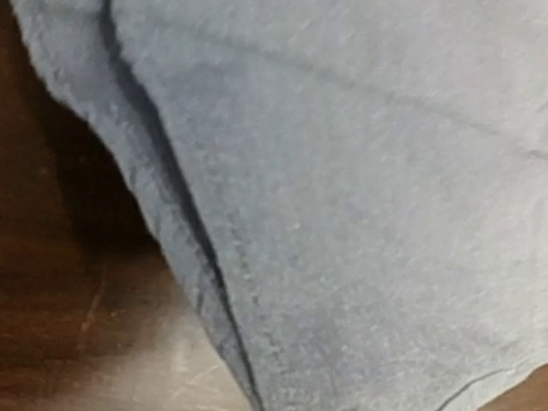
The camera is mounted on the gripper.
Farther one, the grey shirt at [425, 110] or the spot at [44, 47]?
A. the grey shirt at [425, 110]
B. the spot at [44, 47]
A. the grey shirt at [425, 110]

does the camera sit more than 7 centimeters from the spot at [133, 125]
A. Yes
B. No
A. Yes

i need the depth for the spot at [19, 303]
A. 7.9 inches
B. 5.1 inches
B. 5.1 inches

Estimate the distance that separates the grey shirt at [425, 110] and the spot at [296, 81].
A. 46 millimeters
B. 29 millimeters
A. 46 millimeters

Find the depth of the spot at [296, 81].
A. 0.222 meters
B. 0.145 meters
B. 0.145 meters

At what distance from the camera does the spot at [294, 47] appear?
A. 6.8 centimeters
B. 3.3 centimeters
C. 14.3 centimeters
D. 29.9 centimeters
C. 14.3 centimeters

